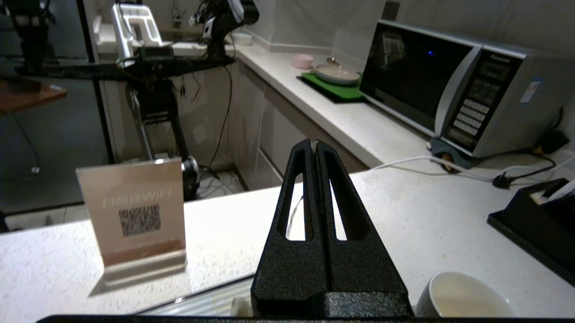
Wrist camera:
closer to camera (the cup at pixel (467, 298) vs pixel (389, 206)): cup at pixel (467, 298)
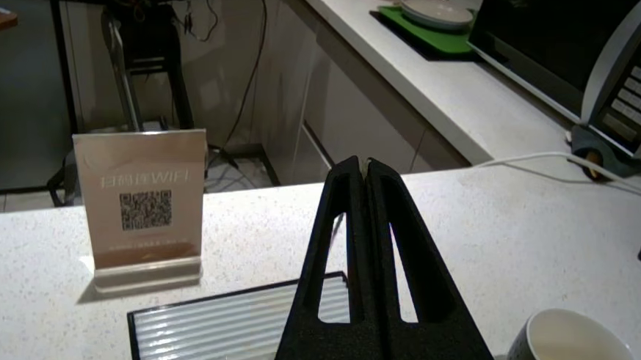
closer to camera (the square code at pixel (142, 204) vs pixel (29, 32)): square code at pixel (142, 204)
